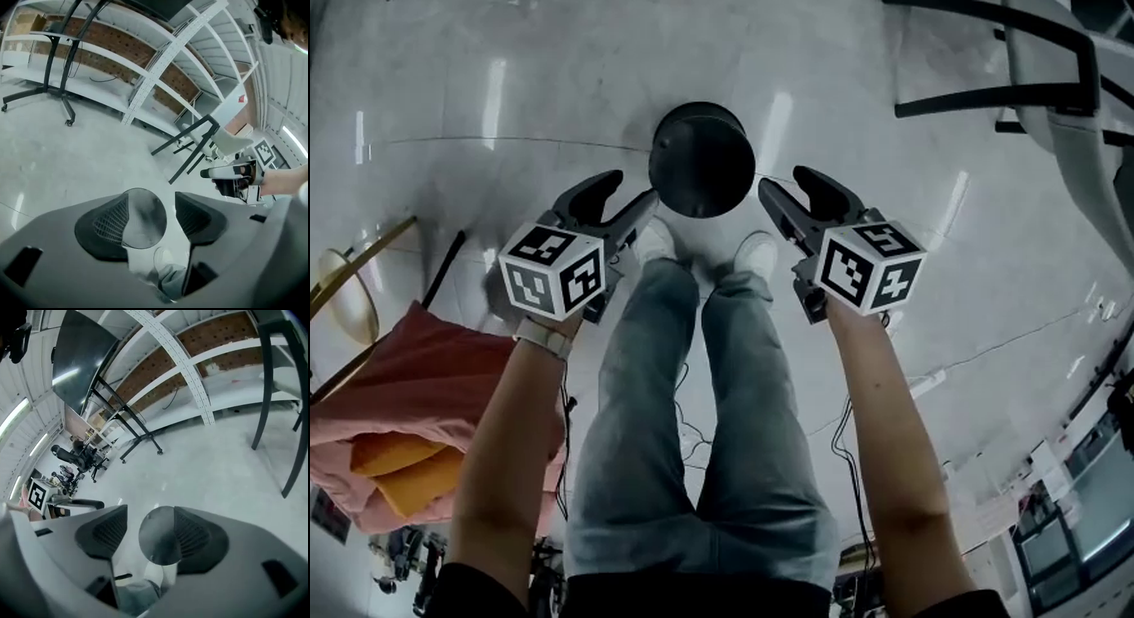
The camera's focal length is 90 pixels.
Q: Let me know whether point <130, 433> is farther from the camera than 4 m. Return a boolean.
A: False
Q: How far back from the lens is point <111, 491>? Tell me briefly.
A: That's 1.129 m.
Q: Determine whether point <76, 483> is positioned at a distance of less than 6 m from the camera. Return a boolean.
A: True
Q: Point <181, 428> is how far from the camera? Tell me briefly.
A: Close to 1.059 m.
